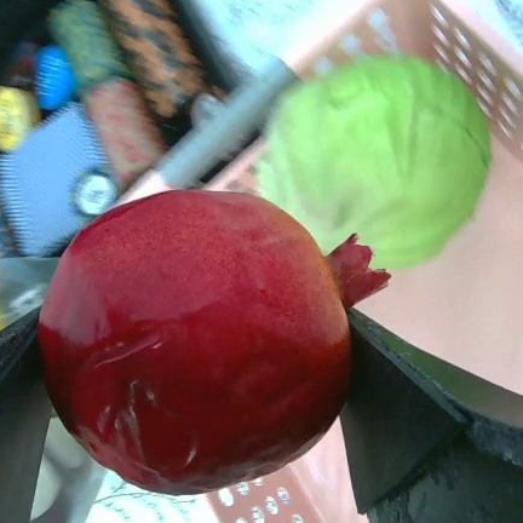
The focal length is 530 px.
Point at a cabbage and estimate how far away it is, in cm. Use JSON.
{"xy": [375, 164], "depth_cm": 19.9}
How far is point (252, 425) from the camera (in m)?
0.098
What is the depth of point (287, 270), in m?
0.108
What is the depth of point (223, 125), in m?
0.248
